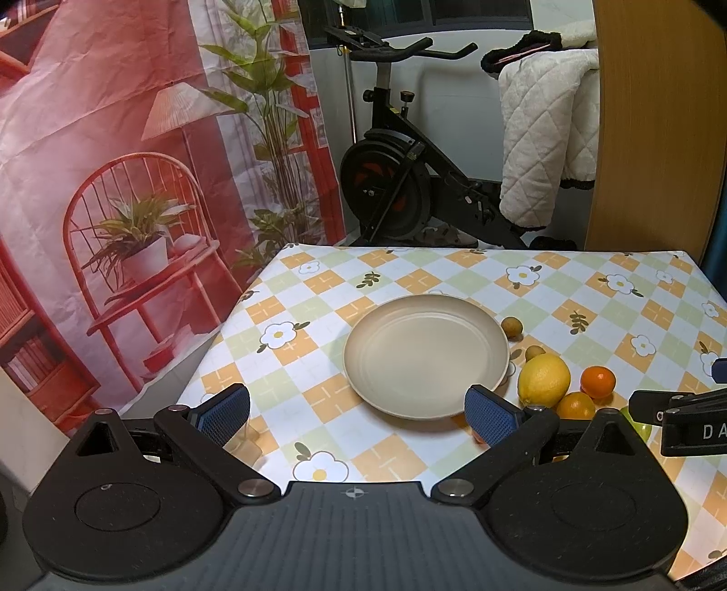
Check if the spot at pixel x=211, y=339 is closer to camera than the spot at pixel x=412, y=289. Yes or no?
no
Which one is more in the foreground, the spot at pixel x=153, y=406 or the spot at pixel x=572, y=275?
the spot at pixel x=572, y=275
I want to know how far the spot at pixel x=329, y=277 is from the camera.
approximately 0.582 m
